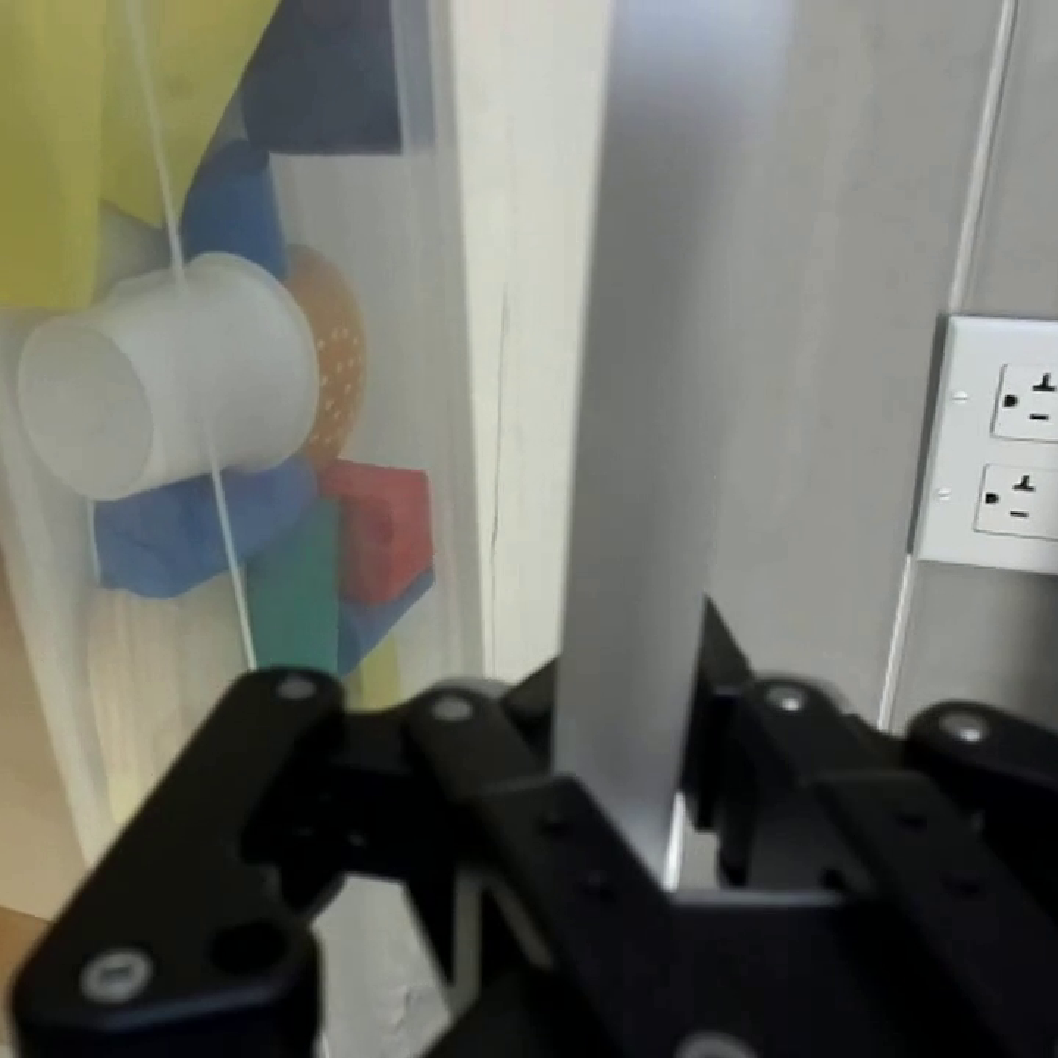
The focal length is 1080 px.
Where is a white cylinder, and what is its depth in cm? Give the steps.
Pixel: (177, 365)
Endpoints: (19, 404), (313, 346)
Size in pixels = sqrt((313 - 19)^2 + (404 - 346)^2) = 300 px
Actual size ≈ 6.2 cm
Distance = focal length * actual size / size in pixels = 1080 * 6.2 / 300 = 22.3 cm
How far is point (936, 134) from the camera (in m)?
0.442
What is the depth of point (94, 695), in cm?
25.4
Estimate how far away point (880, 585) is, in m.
0.523
